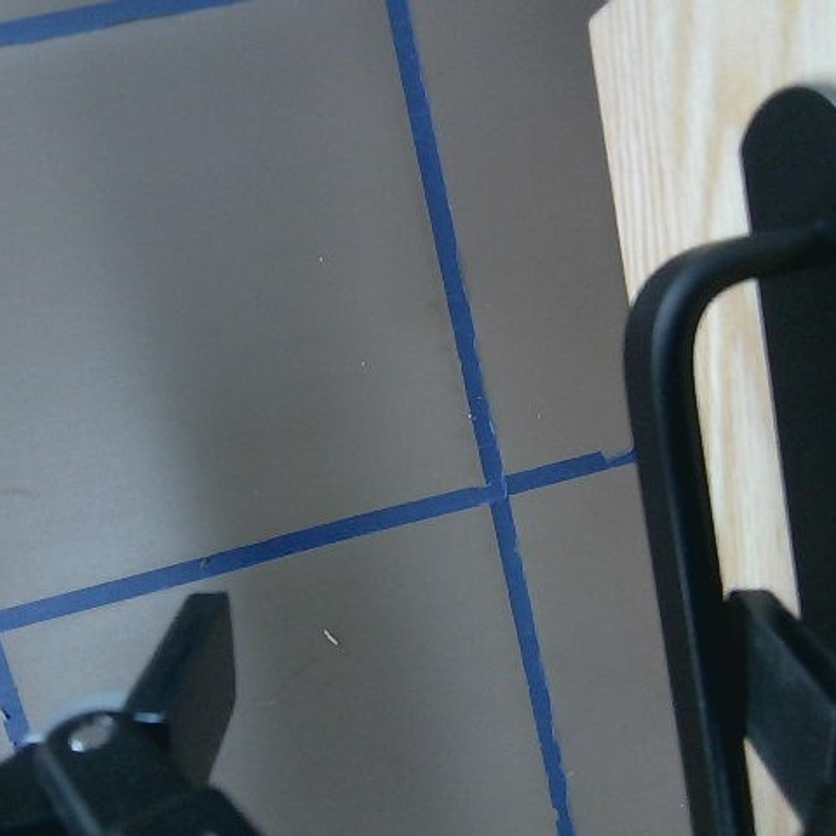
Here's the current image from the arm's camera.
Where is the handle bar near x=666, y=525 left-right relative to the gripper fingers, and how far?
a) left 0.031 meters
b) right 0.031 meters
b) right 0.031 meters

